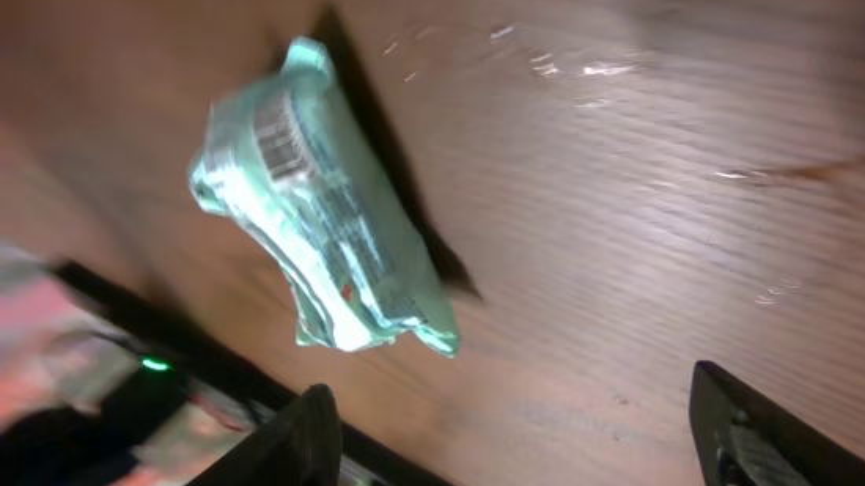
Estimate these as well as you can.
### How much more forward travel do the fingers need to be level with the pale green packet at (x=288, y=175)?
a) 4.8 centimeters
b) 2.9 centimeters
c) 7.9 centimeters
c

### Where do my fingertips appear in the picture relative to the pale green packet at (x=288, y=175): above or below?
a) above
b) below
b

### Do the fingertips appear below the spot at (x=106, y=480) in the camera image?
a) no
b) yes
a

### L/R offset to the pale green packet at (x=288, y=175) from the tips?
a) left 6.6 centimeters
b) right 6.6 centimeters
a

